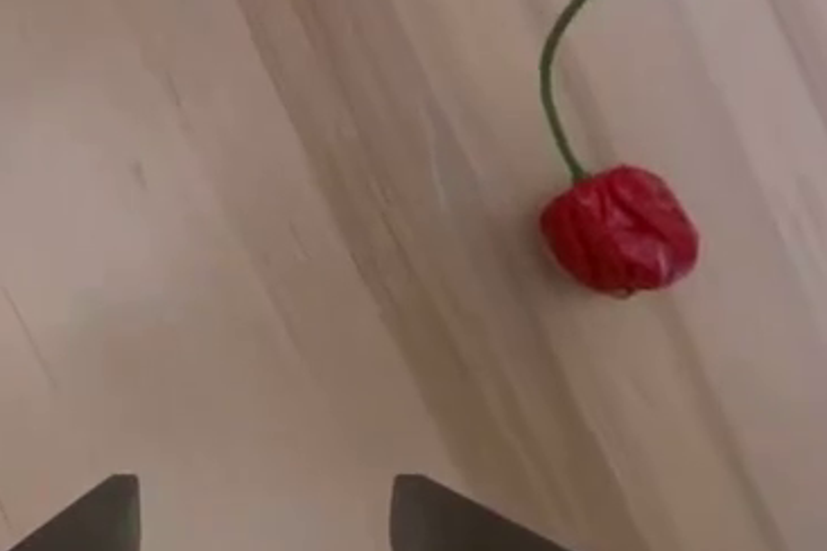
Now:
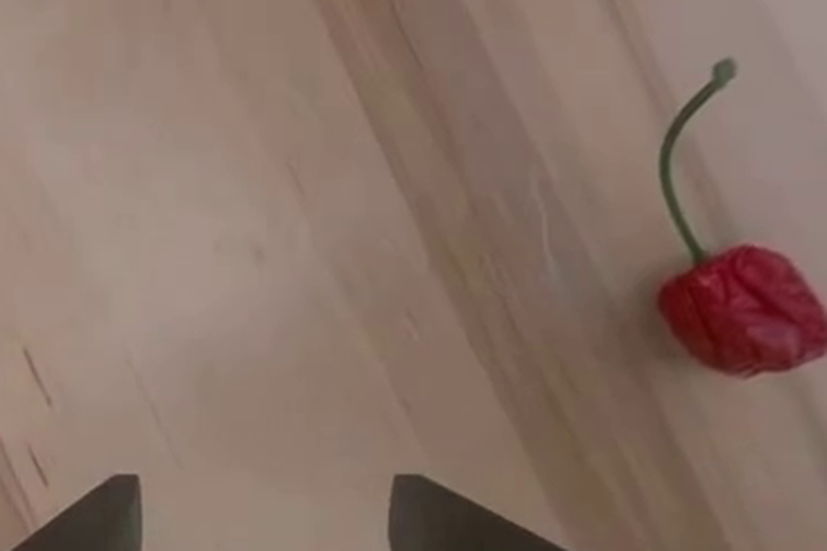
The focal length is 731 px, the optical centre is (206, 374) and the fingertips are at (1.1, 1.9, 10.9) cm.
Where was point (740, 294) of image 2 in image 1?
[615, 213]
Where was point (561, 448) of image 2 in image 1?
[450, 378]
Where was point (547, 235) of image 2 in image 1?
[434, 156]
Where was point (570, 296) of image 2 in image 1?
[456, 218]
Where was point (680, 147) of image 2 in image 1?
[559, 58]
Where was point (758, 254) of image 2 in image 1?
[633, 173]
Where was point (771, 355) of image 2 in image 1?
[644, 274]
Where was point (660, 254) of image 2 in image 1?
[541, 173]
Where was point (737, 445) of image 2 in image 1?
[615, 368]
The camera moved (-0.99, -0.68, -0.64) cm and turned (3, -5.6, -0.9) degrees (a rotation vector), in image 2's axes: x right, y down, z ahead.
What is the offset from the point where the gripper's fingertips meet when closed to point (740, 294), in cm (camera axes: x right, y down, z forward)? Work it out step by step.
Same point in image 1: (615, 213)
Lens distortion: small
With the camera's turn undone = (615, 213) rotated by (-3, 5.6, 0.9) degrees = (712, 251)
Shift in y = 251 − 294 = -43 px
Pixels from centre = 251 − 374 = -123 px
Depth = (focal length × move down − pixels from centre × move ahead) / shift = (731 × (-0.68) − (-123) × (-0.64)) / (-43) = (-497.08 − 78.72) / (-43) = -575.8 / (-43) = 13.4 cm
Right of the camera = (x − centre x) × depth / focal length = (740 − 206) × 13.4 / 731 = 9.8 cm
Down from the camera = (y − centre y) × depth / focal length = (294 − 374) × 13.4 / 731 = -1.5 cm
From the fingertips = (right, down, depth) − fingertips = (9.8, -1.5, 13.4) − (1.1, 1.9, 10.9) = (8.7, -3.4, 2.5) cm
Would the fingertips close on that exact spot? no
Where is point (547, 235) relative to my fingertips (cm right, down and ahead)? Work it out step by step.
Same point in image 1: (434, 156)
Lens distortion: small
With the camera's turn undone = (434, 156) rotated by (-3, 5.6, 0.9) degrees = (514, 194)
Shift in y = 194 − 235 = -41 px
Pixels from centre = 194 − 374 = -180 px
Depth = (focal length × move down − pixels from centre × move ahead) / shift = (731 × (-0.68) − (-180) × (-0.64)) / (-41) = (-497.08 − 115.2) / (-41) = -612.28 / (-41) = 14.9 cm
Right of the camera = (x − centre x) × depth / focal length = (547 − 206) × 14.9 / 731 = 7.0 cm
Down from the camera = (y − centre y) × depth / focal length = (235 − 374) × 14.9 / 731 = -2.8 cm
From the fingertips = (right, down, depth) − fingertips = (7.0, -2.8, 14.9) − (1.1, 1.9, 10.9) = (5.9, -4.7, 4.0) cm
Would the fingertips close on that exact spot? no
